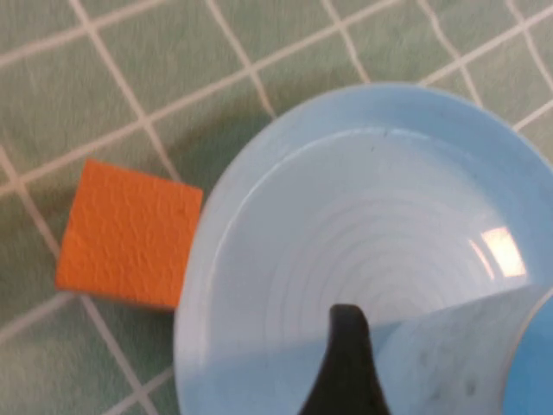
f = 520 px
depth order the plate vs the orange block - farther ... The plate.
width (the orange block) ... 3.5 cm.
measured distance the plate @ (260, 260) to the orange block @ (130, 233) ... 5.9 cm.
